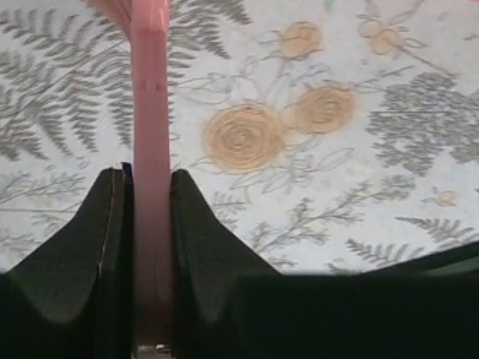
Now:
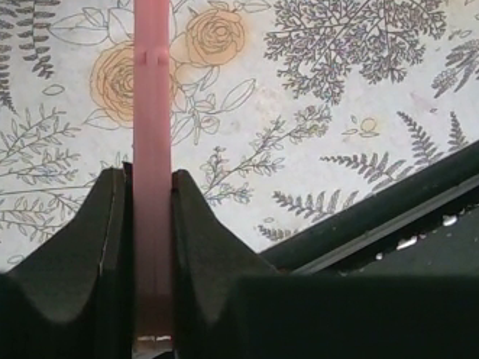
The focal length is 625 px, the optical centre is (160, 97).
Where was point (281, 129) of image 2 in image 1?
[366, 190]
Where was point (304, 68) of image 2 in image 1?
[400, 144]
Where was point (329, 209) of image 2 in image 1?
[394, 258]
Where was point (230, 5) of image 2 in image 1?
[344, 85]
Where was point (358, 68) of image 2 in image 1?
[449, 150]
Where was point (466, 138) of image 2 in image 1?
out of view
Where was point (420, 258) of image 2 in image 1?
hidden
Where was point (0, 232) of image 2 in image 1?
hidden
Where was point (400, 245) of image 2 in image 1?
hidden
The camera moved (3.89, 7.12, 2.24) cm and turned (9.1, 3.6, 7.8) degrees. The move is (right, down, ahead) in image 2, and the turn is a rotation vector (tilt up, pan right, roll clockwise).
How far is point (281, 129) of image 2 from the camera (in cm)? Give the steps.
In image 1: (366, 190)
Lens distortion: small
Without the rotation = (366, 190) rotated by (-9.1, -3.6, -7.8) degrees = (347, 265)
Parallax in y = 265 - 129 = 136 px
Pixels from centre = 265 - 97 = 168 px
Depth = (focal length * move down - pixels from centre * move ahead) / parallax = (625 * 7.12 - 168 * 2.24) / 136 = (4450 - 376.32) / 136 = 4073.68 / 136 = 30.0 cm
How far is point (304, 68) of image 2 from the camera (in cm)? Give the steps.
In image 1: (400, 144)
Lens distortion: small
Without the rotation = (400, 144) rotated by (-9.1, -3.6, -7.8) degrees = (371, 213)
Parallax in y = 213 - 68 = 145 px
Pixels from centre = 213 - 97 = 116 px
Depth = (focal length * move down - pixels from centre * move ahead) / parallax = (625 * 7.12 - 116 * 2.24) / 145 = (4450 - 259.84) / 145 = 4190.16 / 145 = 28.9 cm
